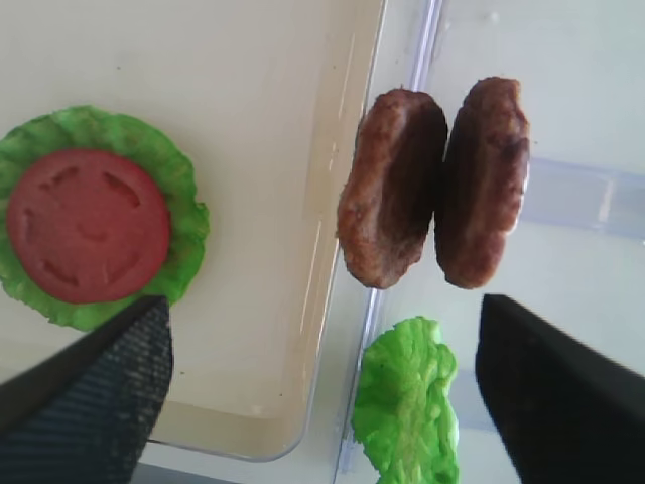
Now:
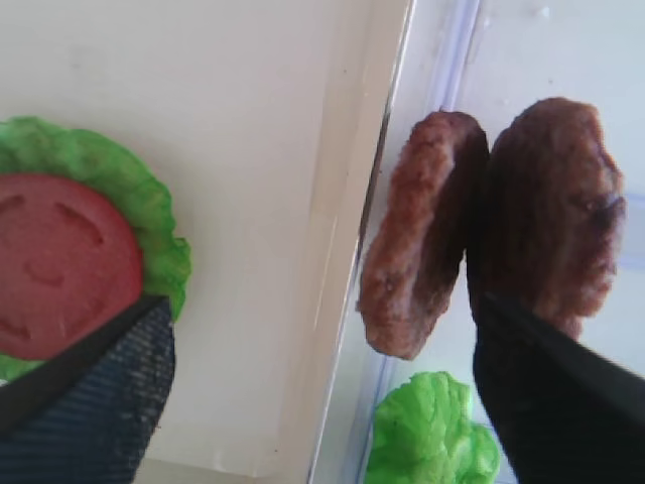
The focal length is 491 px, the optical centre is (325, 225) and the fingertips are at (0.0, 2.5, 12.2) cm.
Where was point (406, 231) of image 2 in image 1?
[370, 170]
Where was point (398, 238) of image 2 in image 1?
[364, 176]
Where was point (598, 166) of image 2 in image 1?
[509, 117]
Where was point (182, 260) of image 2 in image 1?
[202, 221]
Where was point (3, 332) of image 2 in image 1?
[56, 280]
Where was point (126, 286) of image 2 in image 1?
[157, 241]
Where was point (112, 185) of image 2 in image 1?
[147, 159]
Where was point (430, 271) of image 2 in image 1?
[398, 215]
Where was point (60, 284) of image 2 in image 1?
[105, 240]
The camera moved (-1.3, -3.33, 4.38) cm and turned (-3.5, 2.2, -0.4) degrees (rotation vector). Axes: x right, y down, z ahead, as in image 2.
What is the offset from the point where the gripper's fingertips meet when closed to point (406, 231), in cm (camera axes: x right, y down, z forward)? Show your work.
Match in image 1: (370, 170)
Lens distortion: small
Without the rotation = (370, 170) rotated by (3.5, -2.2, 0.4) degrees = (352, 140)
Parallax in y = 140 − 231 = -91 px
Pixels from centre = 140 − 225 = -85 px
Depth = (focal length × move down − pixels from centre × move ahead) / parallax = (491 × (-3.33) − (-85) × 4.38) / (-91) = (-1635.03 − (-372.3)) / (-91) = -1262.73 / (-91) = 13.9 cm
Right of the camera = (x − centre x) × depth / focal length = (406 − 325) × 13.9 / 491 = 2.3 cm
Down from the camera = (y − centre y) × depth / focal length = (231 − 225) × 13.9 / 491 = 0.2 cm
From the fingertips = (right, down, depth) − fingertips = (2.3, 0.2, 13.9) − (0.0, 2.5, 12.2) = (2.3, -2.3, 1.7) cm
If I closed now, would that point be between the fingertips? no
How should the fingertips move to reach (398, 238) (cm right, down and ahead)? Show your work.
Match in image 1: (364, 176)
Lens distortion: small
Without the rotation = (364, 176) rotated by (3.5, -2.2, 0.4) degrees = (346, 146)
Parallax in y = 146 − 238 = -92 px
Pixels from centre = 146 − 225 = -79 px
Depth = (focal length × move down − pixels from centre × move ahead) / parallax = (491 × (-3.33) − (-79) × 4.38) / (-92) = (-1635.03 − (-346.02)) / (-92) = -1289.01 / (-92) = 14.0 cm
Right of the camera = (x − centre x) × depth / focal length = (398 − 325) × 14.0 / 491 = 2.1 cm
Down from the camera = (y − centre y) × depth / focal length = (238 − 225) × 14.0 / 491 = 0.4 cm
From the fingertips = (right, down, depth) − fingertips = (2.1, 0.4, 14.0) − (0.0, 2.5, 12.2) = (2.1, -2.1, 1.8) cm
If I closed now, would that point be between the fingertips? no
